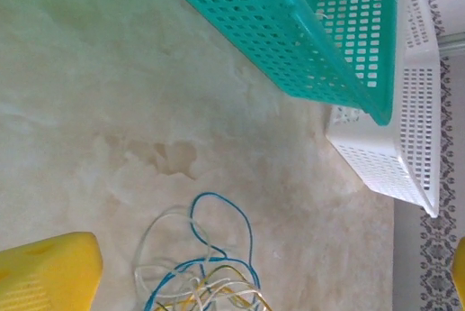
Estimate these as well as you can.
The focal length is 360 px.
With depth held fixed, what translation aligns the gripper with the teal basket at <264, 0>?
Answer:
0.008 m to the left, 0.043 m up
Distance from the jaw tips to the teal basket at <264, 0> along the approach axis?
Answer:
~0.168 m
how far do I still have to push forward to be even with the white basket at <394, 156>
Answer:
~0.266 m
